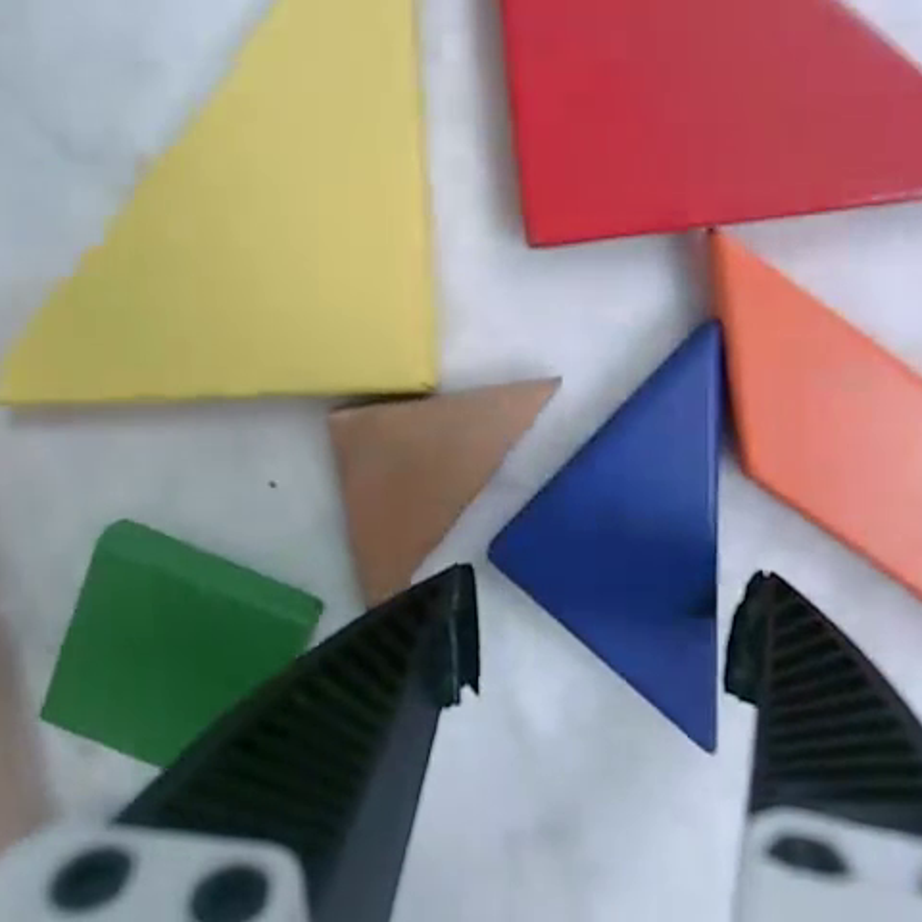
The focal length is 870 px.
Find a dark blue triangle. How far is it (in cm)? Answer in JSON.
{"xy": [636, 538], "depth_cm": 13.1}
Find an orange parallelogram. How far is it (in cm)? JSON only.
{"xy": [859, 440], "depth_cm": 12.4}
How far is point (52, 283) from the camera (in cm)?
13.6
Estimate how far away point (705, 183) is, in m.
0.116
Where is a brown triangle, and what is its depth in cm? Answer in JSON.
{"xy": [427, 473], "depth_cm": 13.3}
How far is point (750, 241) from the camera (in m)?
0.124
